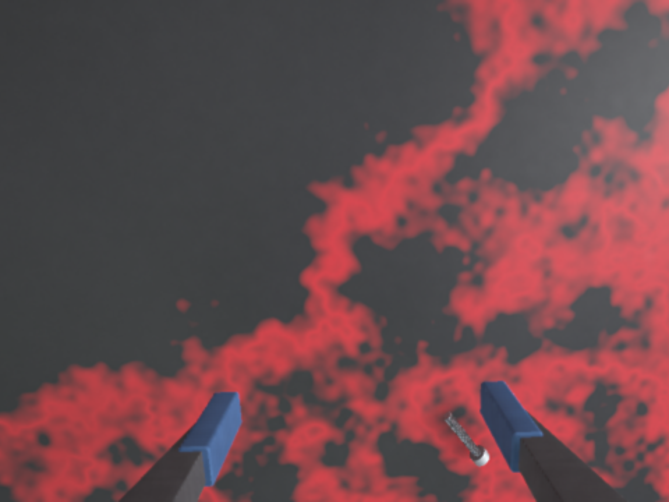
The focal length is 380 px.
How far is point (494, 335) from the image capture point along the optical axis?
158 millimetres

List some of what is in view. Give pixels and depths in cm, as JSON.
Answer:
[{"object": "bolt", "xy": [467, 441], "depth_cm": 16.2}]

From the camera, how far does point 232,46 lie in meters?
0.137

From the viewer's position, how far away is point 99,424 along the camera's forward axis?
0.166m

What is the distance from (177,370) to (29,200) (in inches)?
3.23

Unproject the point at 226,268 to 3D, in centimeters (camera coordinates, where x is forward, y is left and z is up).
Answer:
(15.2, 4.1, -0.7)

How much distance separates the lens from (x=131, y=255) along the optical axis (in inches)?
5.97

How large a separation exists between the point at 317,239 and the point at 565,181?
10.0 cm

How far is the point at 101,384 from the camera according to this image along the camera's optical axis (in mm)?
162

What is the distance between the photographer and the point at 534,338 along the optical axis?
0.158 meters

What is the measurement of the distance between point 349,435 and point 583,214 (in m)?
0.135

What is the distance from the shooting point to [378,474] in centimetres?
17.1

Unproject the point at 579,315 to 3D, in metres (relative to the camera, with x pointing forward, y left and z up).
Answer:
(0.156, -0.105, -0.028)

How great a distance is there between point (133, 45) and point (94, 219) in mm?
63

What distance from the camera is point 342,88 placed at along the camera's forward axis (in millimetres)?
139

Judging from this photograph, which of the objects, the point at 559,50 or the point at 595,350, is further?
the point at 595,350
